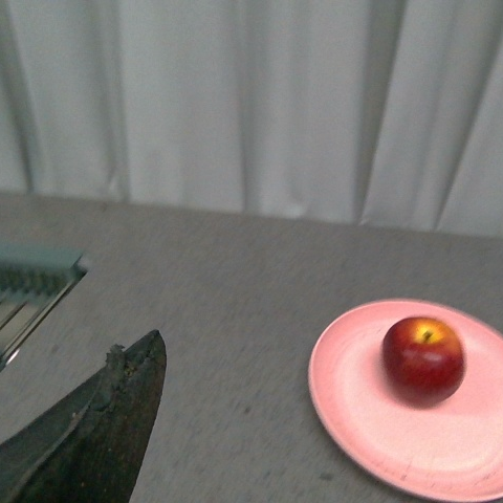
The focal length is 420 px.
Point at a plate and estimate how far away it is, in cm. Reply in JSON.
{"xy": [461, 450], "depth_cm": 37.0}
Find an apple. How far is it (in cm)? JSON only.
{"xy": [422, 348], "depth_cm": 37.8}
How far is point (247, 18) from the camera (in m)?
0.567
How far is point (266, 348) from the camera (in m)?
0.470
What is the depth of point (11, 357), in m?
0.455
